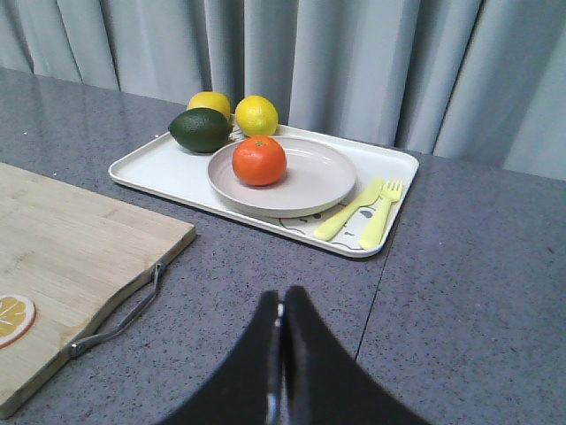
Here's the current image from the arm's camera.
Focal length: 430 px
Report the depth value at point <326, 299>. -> 41.9 cm.
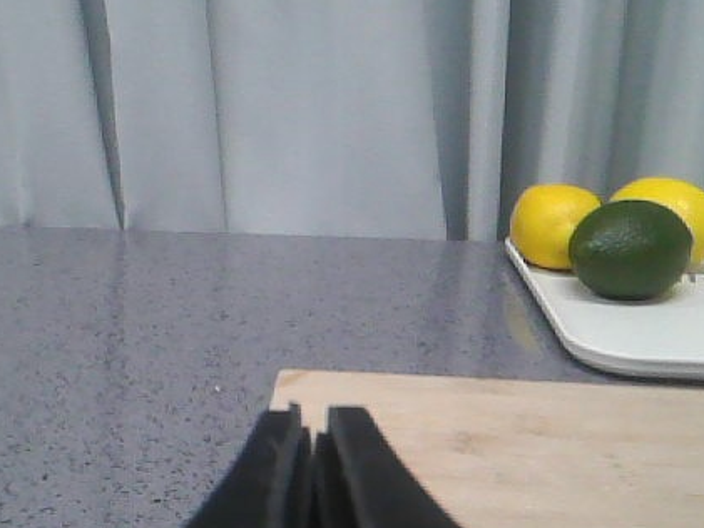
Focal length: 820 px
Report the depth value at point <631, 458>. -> 33.0 cm.
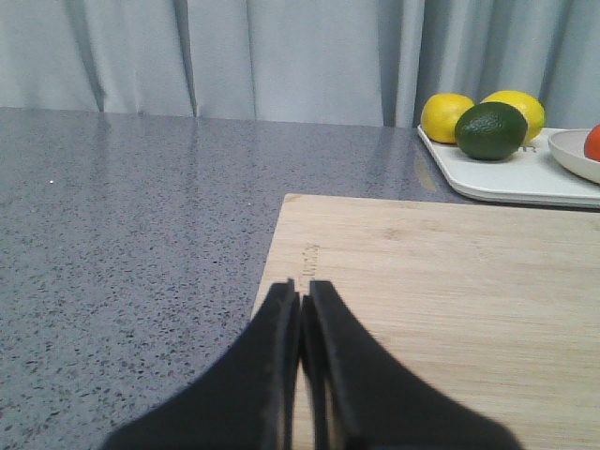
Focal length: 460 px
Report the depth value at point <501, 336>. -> 22.9 cm.
